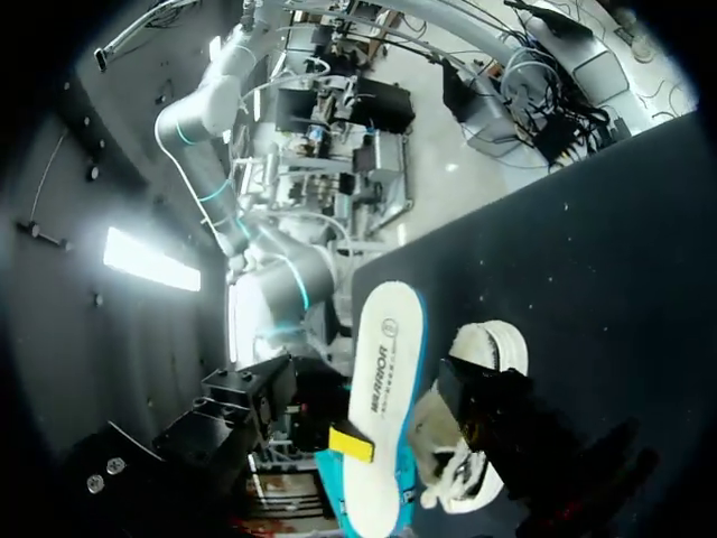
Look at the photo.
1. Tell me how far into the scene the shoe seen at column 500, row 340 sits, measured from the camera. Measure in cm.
18.9 centimeters
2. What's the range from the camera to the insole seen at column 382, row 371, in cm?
15.0 centimeters
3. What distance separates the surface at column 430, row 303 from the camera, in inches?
14.2 inches
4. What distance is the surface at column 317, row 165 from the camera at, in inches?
79.2 inches
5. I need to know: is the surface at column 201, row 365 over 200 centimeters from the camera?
Yes
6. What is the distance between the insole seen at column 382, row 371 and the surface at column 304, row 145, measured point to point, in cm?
504.9 centimeters
